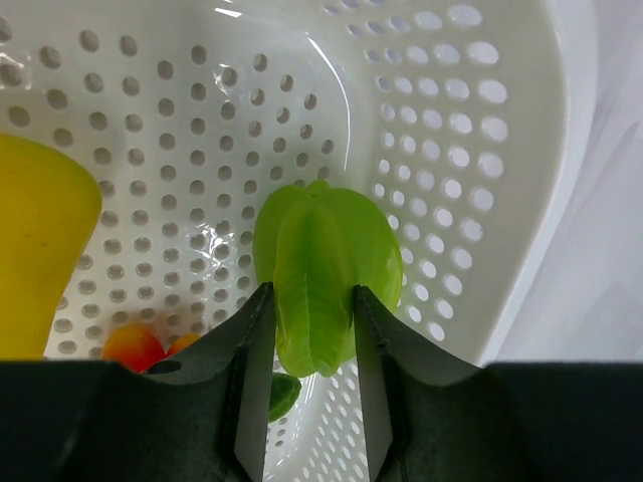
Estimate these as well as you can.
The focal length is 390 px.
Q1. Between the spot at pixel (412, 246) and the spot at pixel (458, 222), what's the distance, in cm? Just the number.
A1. 2.5

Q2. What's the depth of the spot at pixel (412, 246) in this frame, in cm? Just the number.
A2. 15.9

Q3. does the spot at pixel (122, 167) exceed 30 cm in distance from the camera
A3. No.

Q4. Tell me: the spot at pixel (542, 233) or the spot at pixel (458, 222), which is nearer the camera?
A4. spot at pixel (542, 233)

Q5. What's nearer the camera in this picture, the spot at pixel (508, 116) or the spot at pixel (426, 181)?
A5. spot at pixel (508, 116)

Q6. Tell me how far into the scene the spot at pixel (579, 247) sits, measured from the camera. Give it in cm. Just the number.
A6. 29.8

